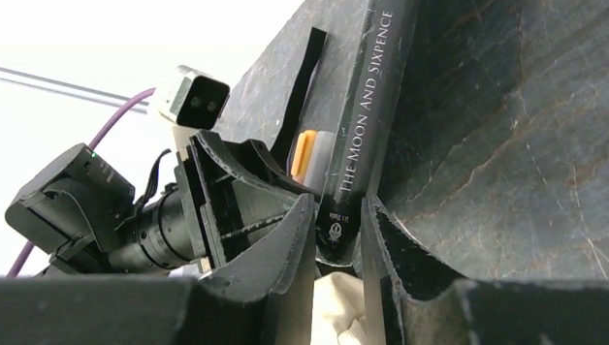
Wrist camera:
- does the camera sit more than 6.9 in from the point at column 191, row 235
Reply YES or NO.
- YES
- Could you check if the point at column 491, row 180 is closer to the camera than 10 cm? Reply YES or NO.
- NO
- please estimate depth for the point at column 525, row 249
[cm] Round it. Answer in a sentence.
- From the viewpoint of this photo, the point at column 525, row 249 is 18 cm away.
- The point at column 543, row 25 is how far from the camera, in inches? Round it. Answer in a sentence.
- The point at column 543, row 25 lies at roughly 7 in from the camera.
